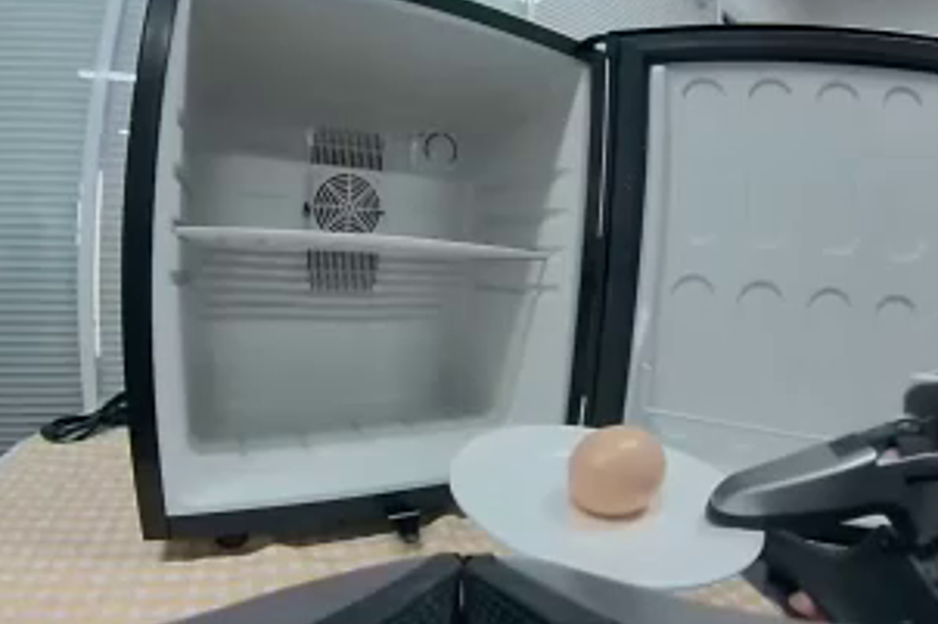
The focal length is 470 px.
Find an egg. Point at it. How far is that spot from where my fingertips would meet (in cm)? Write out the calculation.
Where the fingertips would meet: at (474, 544), depth ≈ 11.0 cm
Egg: at (613, 467), depth ≈ 21.0 cm
Ahead = object depth - fingertip depth = 21.0 - 11.0 = 10.0 cm
Right of the fingertips ≈ 7.3 cm
Down from the fingertips ≈ 1.2 cm
Total distance = √(ahead² + right² + down²) = √(10.0² + 7.3² + 1.2²) = 12.4 cm
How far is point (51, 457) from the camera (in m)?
0.45
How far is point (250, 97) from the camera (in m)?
0.48
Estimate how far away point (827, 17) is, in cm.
208.4
